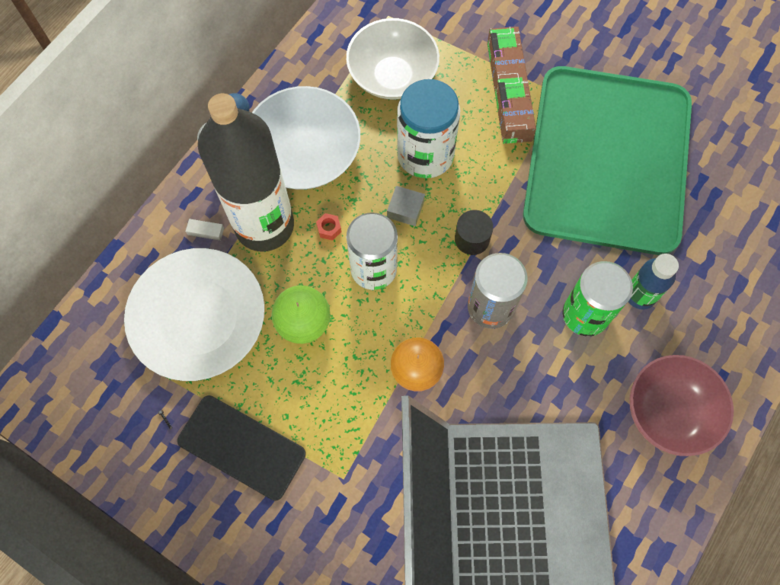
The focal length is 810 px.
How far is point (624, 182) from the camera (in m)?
1.197
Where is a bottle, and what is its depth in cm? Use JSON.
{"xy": [246, 174], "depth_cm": 95.1}
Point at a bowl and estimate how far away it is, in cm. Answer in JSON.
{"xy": [681, 405], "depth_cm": 108.2}
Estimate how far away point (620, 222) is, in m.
1.175
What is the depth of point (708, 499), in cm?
104.5
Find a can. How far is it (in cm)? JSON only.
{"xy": [597, 298], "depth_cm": 100.9}
